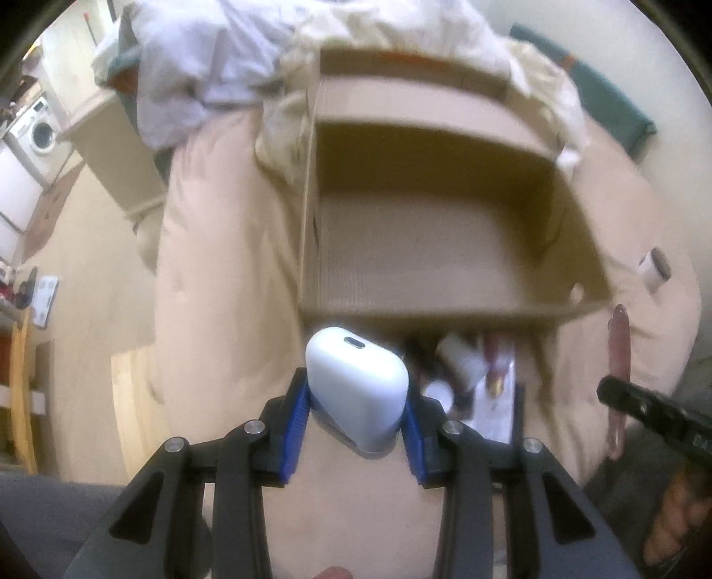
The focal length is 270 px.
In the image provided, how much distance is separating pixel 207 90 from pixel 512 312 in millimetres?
575

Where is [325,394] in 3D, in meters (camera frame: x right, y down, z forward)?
(-0.010, 0.033, 0.093)

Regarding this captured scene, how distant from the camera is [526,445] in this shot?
62 millimetres

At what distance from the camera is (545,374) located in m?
0.24

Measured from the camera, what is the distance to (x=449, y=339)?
0.767 feet

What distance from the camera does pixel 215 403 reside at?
217 millimetres

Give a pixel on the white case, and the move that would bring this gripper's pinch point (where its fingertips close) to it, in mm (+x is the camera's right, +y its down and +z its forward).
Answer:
(356, 392), offset (1, -7, -49)

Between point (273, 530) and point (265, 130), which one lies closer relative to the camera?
point (273, 530)

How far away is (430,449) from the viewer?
7.0 centimetres

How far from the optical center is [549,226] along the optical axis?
26.5 centimetres

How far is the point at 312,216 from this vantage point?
203 mm

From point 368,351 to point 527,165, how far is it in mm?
312

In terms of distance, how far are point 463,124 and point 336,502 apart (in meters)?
0.39

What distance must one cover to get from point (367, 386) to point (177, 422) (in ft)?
0.76

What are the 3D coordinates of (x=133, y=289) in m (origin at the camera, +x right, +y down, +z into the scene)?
(-0.783, -0.048, 0.751)

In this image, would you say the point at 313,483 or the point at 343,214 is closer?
the point at 313,483

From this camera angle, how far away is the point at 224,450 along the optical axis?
0.205 ft

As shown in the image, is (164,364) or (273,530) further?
(164,364)
